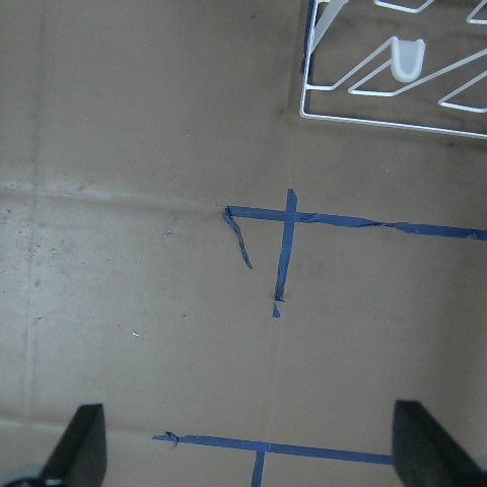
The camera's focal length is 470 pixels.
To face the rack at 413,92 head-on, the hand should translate 0.18 meters to the right and 0.17 meters up.
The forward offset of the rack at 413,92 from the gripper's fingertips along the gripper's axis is 0.30 meters.
